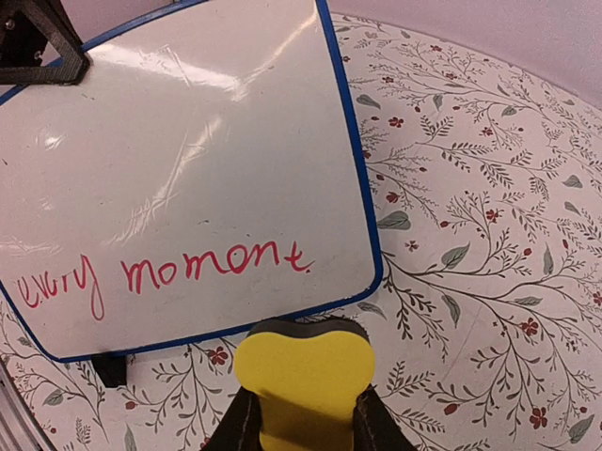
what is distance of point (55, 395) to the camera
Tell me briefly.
Point (55, 395) lies at roughly 21.1 cm from the camera.
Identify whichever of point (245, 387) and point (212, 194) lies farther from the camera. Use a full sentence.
In terms of distance to the camera, between point (245, 387) and point (212, 194) the larger belongs to point (212, 194).
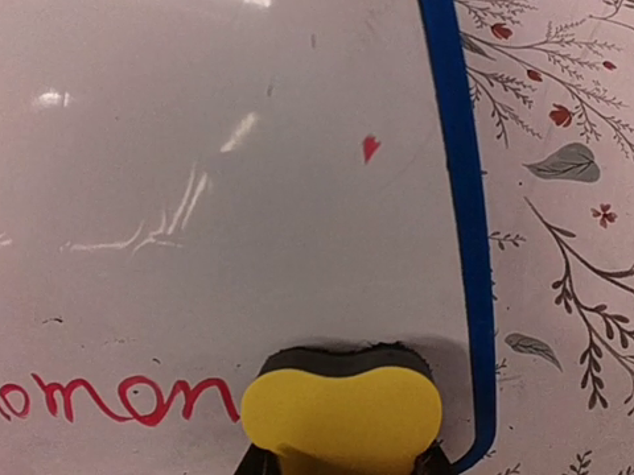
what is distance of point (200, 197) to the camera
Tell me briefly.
Point (200, 197) lies at roughly 8.5 cm from the camera.
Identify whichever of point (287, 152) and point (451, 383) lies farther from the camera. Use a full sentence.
In terms of distance to the camera, between point (287, 152) and point (451, 383) the larger belongs to point (451, 383).
